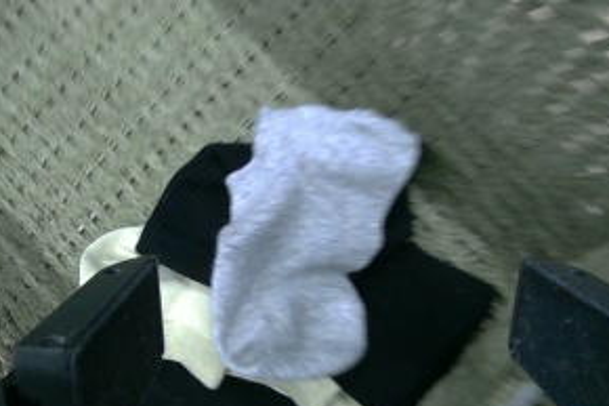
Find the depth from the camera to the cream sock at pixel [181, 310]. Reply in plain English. 21.5 cm, roughly.
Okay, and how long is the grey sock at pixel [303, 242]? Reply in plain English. It comes to about 11.3 cm.
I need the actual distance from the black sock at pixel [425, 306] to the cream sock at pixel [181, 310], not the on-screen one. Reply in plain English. They're about 11.2 cm apart.
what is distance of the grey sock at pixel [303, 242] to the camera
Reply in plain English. The camera is 18.4 cm from the grey sock at pixel [303, 242].
